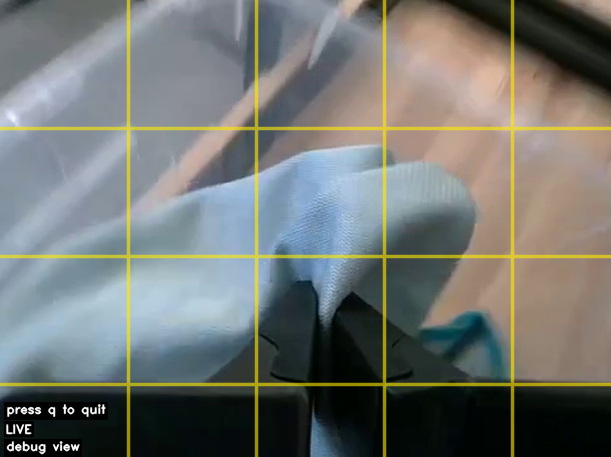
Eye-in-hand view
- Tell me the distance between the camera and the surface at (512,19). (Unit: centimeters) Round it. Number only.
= 40
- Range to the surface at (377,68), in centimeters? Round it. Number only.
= 36
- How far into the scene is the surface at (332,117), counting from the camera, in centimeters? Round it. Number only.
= 33
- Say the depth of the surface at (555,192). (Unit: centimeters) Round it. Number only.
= 33
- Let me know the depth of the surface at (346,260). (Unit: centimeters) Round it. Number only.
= 9
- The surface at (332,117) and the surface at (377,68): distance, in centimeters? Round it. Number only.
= 7
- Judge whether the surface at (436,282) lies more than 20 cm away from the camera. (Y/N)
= N
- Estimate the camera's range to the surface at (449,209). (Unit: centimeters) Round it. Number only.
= 11
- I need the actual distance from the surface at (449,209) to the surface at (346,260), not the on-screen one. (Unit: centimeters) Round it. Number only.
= 4
